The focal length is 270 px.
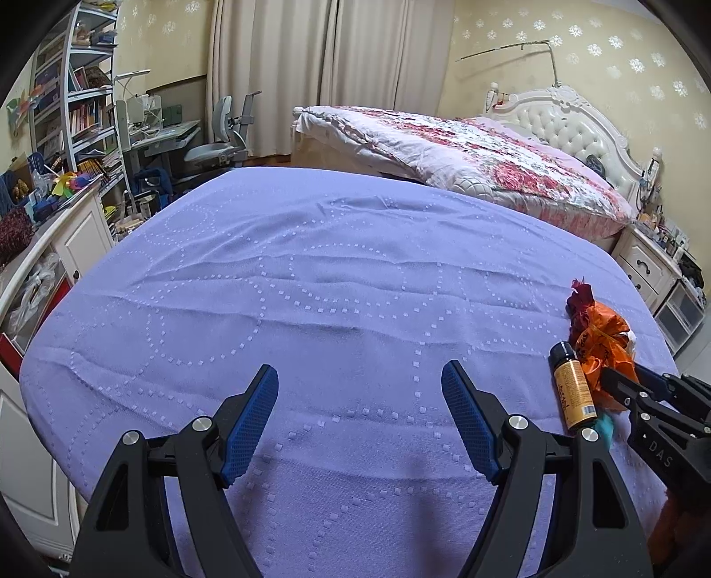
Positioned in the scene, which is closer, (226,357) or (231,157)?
(226,357)

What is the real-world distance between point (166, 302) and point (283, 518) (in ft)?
0.596

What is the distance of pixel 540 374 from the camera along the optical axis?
167 millimetres

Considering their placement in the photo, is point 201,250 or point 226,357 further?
point 201,250

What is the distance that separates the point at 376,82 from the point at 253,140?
1.371 meters

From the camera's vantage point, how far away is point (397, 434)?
0.442 feet

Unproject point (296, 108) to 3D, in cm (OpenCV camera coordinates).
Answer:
(-47.4, -142.8, 163.9)

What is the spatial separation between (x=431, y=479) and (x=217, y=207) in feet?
1.177

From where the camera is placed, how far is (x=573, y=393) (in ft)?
0.455

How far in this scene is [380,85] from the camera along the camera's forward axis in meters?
2.146

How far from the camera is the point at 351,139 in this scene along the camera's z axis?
0.861 m

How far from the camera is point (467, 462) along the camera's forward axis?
0.123m

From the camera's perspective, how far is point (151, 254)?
8.94 inches

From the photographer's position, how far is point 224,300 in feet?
0.629

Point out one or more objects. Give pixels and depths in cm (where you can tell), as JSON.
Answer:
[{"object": "big bed", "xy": [510, 160]}, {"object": "desk", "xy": [169, 135], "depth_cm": 120.4}, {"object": "chair", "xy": [221, 138], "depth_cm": 155.1}, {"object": "puffy white headboard", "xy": [573, 119]}]

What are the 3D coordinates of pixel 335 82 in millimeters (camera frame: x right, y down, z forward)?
(-225, -2052, 1984)

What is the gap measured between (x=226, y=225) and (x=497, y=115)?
9.674ft

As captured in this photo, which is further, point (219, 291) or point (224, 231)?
point (224, 231)
